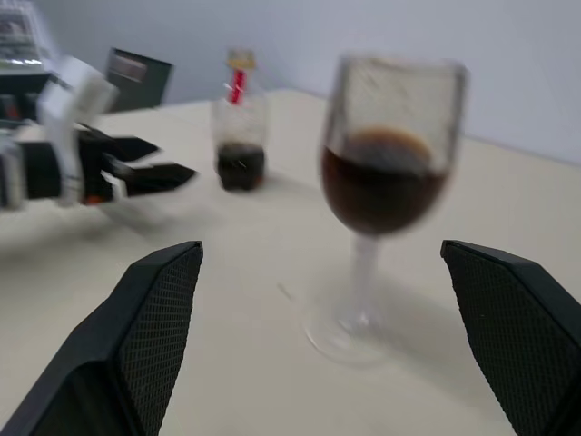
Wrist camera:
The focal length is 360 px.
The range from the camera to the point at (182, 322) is 86 millimetres.
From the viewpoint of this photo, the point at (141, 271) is 74 millimetres away.
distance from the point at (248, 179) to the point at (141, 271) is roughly 345 millimetres
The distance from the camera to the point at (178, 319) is 83 millimetres.
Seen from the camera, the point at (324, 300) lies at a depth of 290 millimetres.
